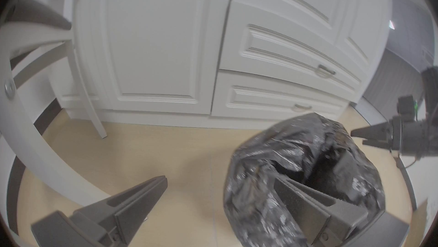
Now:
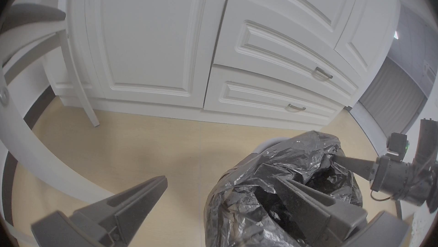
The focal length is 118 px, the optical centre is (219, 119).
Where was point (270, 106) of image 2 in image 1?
[277, 108]
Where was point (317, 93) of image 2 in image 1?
[322, 91]
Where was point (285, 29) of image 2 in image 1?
[285, 30]
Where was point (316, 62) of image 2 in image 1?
[318, 60]
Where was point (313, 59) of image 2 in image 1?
[315, 57]
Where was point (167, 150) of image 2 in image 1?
[177, 158]
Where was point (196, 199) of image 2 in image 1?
[209, 206]
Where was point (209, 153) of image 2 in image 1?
[220, 158]
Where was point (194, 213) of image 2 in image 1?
[209, 221]
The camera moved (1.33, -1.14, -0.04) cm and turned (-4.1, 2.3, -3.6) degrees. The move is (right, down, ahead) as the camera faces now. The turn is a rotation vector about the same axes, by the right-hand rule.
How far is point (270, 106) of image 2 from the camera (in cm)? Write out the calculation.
Match in image 1: (277, 108)
Lens distortion: small
Without the rotation = (277, 108) rotated by (4.1, -2.3, 3.6) degrees = (272, 103)
Parallax in y = 103 - 106 = -3 px, too small to triangulate
Depth by eye ≈ 46.5 cm
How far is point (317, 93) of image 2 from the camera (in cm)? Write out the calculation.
Match in image 1: (322, 91)
Lens distortion: too large to triangulate
Depth by eye ≈ 41.1 cm
